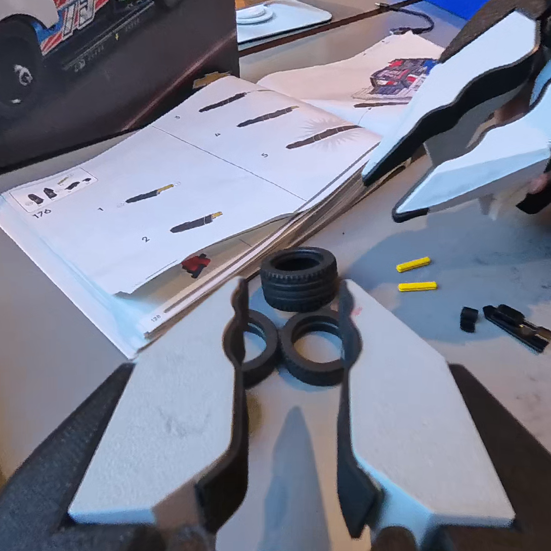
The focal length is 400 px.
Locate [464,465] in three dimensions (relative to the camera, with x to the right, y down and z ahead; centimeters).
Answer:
(3.4, 3.4, 6.5)

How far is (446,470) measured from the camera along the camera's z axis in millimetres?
64

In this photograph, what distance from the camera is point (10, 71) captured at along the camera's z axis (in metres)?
0.321

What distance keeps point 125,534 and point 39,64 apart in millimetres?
367

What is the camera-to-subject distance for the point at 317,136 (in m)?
0.320

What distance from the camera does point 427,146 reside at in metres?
0.212

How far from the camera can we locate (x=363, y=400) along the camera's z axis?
80 mm

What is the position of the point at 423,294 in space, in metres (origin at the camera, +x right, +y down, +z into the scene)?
(0.093, 0.014, 0.242)

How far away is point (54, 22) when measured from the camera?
323 mm

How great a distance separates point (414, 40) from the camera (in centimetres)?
54.9

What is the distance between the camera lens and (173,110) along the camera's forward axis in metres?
0.381

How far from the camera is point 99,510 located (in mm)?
61

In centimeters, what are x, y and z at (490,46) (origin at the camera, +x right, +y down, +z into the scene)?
(10.0, -10.3, 19.1)
